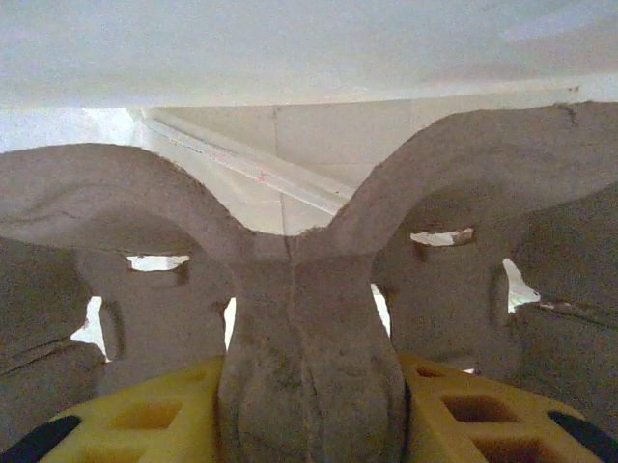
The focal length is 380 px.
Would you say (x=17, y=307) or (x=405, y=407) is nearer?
(x=405, y=407)

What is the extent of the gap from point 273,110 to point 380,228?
0.473 ft

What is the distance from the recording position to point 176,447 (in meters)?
0.06

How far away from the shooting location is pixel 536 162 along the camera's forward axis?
0.236 ft

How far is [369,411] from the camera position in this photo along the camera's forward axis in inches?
2.52

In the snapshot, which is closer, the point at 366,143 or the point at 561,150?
the point at 561,150

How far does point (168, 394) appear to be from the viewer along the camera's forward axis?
0.07 meters

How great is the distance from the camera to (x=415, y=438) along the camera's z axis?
6.7cm

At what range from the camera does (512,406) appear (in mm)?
65

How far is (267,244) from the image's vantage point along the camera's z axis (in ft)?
0.21

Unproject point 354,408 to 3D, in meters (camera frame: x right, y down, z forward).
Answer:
(0.008, 0.030, 0.063)

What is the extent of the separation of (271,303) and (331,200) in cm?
13.6

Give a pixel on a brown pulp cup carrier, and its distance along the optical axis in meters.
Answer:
[309, 280], 0.064 meters

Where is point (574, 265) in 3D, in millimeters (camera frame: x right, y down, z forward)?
(74, 9, 103)

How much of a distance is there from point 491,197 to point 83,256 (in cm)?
10.6

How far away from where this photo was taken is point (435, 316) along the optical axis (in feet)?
0.34

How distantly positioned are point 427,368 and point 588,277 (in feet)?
0.19

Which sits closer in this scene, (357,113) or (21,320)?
(21,320)
